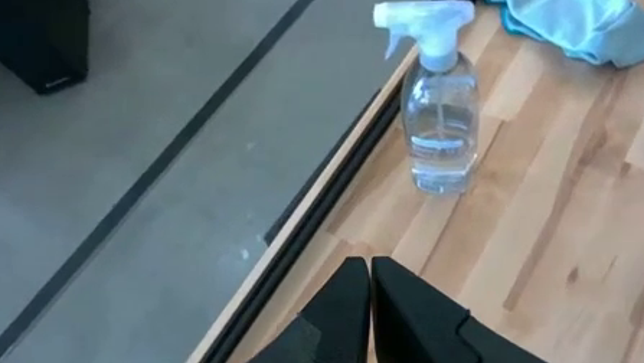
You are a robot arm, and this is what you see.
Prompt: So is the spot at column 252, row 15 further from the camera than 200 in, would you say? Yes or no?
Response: no

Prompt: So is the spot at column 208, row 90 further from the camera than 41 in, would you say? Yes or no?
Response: yes

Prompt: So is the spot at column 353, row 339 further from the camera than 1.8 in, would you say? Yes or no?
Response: yes

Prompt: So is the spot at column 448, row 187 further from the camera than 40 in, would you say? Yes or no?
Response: no

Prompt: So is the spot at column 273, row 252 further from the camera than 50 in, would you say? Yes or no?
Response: no

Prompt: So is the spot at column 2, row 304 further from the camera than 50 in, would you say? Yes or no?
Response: yes

